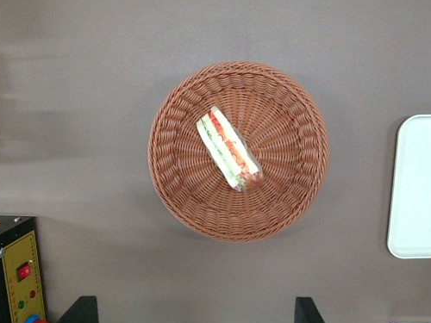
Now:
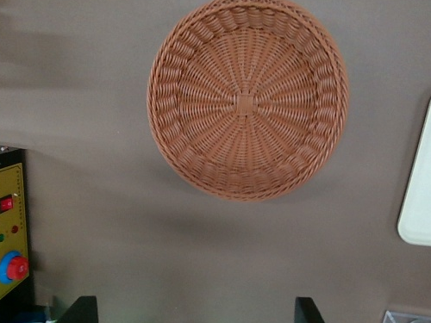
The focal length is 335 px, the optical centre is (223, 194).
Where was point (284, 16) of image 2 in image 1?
[263, 78]
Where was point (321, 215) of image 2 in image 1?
[318, 243]
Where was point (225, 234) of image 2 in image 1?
[232, 272]
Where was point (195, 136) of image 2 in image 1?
[194, 187]
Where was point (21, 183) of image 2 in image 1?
[35, 248]
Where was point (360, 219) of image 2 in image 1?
[353, 242]
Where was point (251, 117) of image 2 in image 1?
hidden
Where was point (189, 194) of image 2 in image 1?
[194, 239]
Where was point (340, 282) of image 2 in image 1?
[344, 302]
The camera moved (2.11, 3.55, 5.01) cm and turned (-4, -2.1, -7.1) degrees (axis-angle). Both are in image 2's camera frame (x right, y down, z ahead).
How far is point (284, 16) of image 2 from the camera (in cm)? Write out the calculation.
Same point in image 1: (263, 78)
Lens distortion: small
Without the rotation = (263, 78) rotated by (4, 2.1, 7.1) degrees = (293, 57)
Shift in y = 57 - 16 = 41 px
Pixels from centre = 57 - 194 = -137 px
Depth = (focal length · move down - pixels from centre · move ahead) / shift = (335 · 3.55 - (-137) · 5.01) / 41 = (1189.25 - (-686.37)) / 41 = 1875.62 / 41 = 45.7 cm
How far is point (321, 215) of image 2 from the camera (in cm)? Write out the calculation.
Same point in image 1: (318, 243)
Lens distortion: small
Without the rotation = (318, 243) rotated by (4, 2.1, 7.1) degrees = (325, 232)
Shift in y = 232 - 215 = 17 px
Pixels from centre = 232 - 194 = 38 px
Depth = (focal length · move down - pixels from centre · move ahead) / shift = (335 · 3.55 - 38 · 5.01) / 17 = (1189.25 - 190.38) / 17 = 998.87 / 17 = 58.8 cm
